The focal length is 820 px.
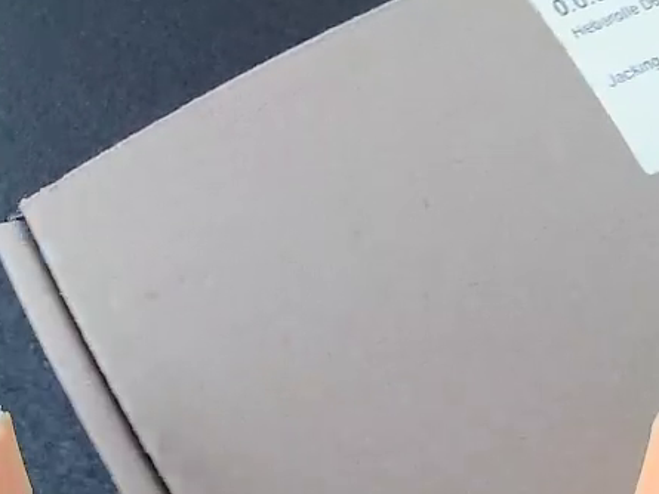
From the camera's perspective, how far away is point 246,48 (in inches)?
8.86

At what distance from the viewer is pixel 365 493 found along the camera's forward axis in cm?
11.5

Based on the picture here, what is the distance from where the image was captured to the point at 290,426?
0.385ft

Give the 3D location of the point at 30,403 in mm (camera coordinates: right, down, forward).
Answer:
(-83, 42, 210)

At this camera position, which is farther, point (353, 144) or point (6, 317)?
point (6, 317)

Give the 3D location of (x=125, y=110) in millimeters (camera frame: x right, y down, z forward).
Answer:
(-58, -40, 225)

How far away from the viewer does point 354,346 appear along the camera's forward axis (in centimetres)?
11.9

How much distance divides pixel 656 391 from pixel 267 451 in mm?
60

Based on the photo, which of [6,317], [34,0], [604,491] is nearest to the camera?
[604,491]

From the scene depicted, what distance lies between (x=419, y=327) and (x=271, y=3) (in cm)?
14.0

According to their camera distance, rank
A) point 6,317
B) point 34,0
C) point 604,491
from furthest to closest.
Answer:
1. point 34,0
2. point 6,317
3. point 604,491

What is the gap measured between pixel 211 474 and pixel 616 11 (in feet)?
0.334

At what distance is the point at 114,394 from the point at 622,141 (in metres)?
0.090

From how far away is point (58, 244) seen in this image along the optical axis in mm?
125

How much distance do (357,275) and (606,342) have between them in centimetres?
3.9

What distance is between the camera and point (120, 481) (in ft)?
0.384

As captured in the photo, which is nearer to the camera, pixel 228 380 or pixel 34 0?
pixel 228 380

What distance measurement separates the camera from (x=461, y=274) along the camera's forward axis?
0.121 meters

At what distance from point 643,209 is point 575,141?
0.051ft

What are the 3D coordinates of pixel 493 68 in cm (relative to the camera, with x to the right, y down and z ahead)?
(2.6, -2.9, 12.7)

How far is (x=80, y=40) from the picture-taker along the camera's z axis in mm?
232

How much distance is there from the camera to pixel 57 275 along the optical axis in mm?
124

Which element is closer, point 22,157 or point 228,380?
point 228,380
